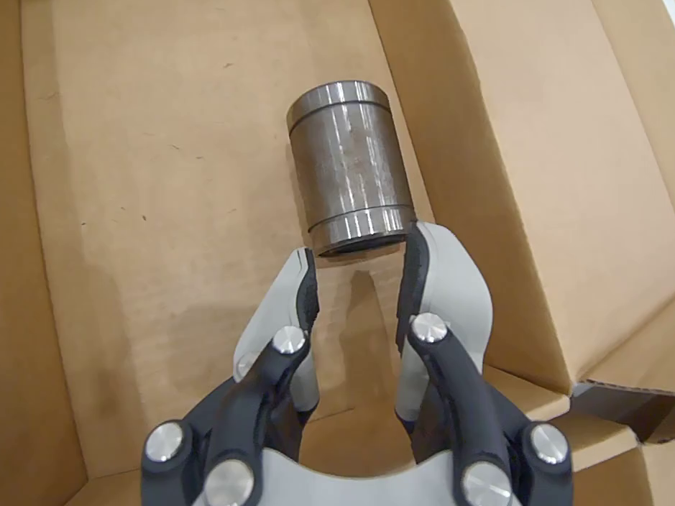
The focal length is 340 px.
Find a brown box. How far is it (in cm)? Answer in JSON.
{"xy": [115, 210], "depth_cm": 17.1}
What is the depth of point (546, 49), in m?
0.183
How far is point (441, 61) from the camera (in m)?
0.159
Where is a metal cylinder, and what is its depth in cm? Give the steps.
Pixel: (351, 176)
Edges: (297, 177), (400, 155)
Size in the image = sqrt((400 - 297)^2 + (177 - 155)^2) = 105 px
Actual size: about 4.6 cm
Depth = focal length * actual size / size in the image = 340 * 4.6 / 105 = 14.9 cm
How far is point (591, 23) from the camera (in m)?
0.247
